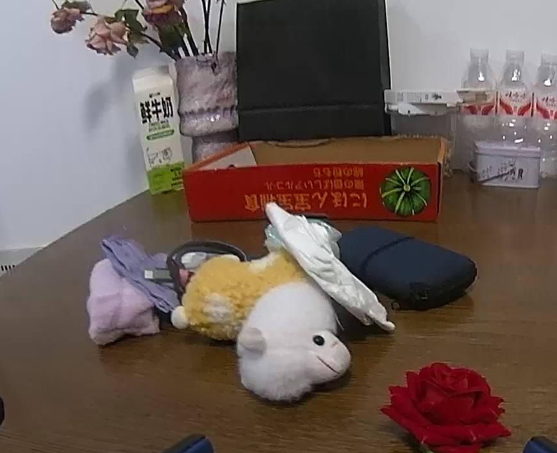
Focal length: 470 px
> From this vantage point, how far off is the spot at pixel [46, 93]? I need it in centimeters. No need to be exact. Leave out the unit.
108
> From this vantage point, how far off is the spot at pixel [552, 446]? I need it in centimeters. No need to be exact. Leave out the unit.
10
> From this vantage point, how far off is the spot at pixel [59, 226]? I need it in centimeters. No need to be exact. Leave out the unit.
120
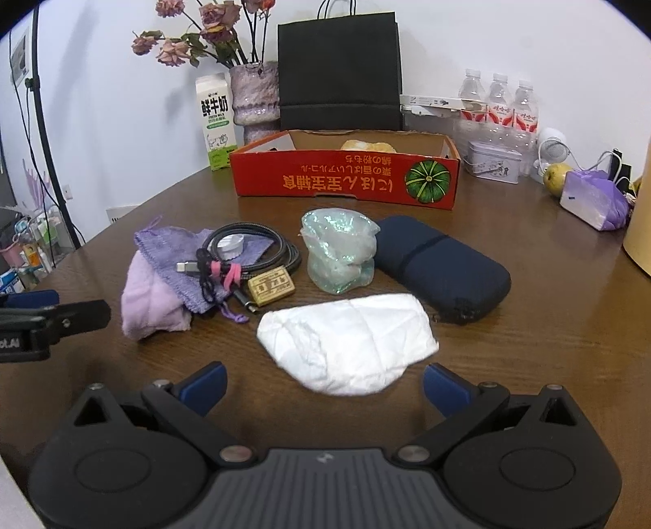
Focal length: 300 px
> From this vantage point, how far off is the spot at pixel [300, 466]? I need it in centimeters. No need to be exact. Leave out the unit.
5
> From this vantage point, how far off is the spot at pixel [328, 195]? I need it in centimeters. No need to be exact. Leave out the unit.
41
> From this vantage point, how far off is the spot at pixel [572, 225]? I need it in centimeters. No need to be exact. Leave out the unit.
34
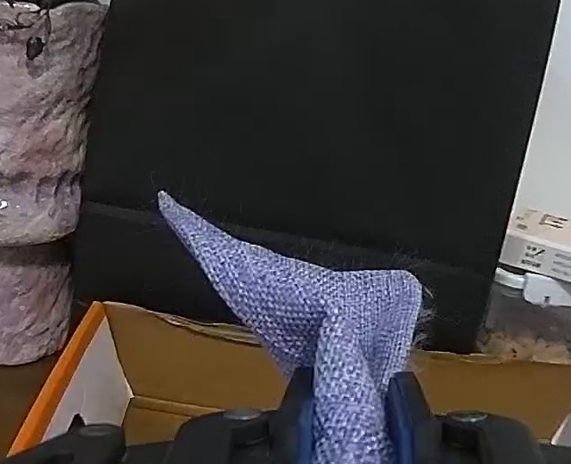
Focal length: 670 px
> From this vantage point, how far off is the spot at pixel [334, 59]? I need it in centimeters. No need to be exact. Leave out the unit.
36
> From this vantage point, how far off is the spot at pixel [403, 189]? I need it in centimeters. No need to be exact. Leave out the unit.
37
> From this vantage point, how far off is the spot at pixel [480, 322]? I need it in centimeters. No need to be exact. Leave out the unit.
40
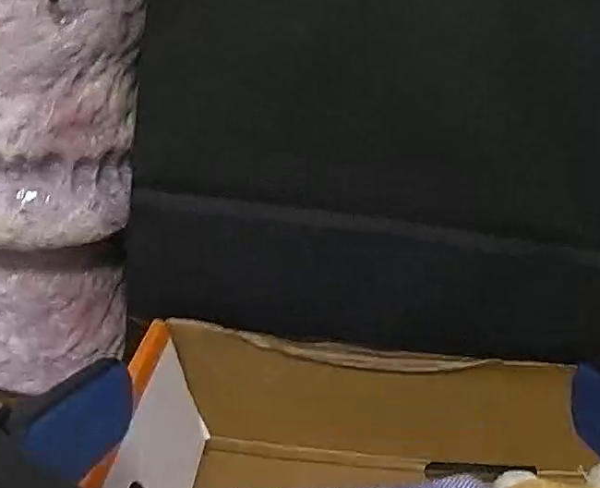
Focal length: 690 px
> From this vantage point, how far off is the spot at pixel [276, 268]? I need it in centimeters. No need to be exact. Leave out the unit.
31
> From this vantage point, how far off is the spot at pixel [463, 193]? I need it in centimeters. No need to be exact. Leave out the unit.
29
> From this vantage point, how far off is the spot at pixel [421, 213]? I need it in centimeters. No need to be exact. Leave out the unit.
29
